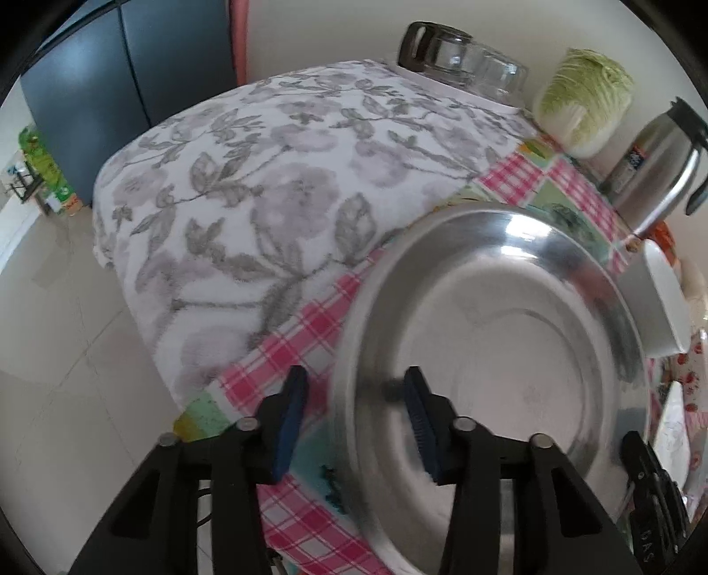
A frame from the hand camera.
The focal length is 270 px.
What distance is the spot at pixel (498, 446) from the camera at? Somewhere near 6.2 cm.
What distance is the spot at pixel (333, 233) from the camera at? Somewhere near 16.5 cm.
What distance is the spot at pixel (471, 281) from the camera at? Somewhere near 14.9 cm.
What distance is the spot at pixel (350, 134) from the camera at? Somewhere near 21.7 cm.
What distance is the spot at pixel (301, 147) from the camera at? Somewhere near 20.2 cm.
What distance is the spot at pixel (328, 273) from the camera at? Somewhere near 15.3 cm.
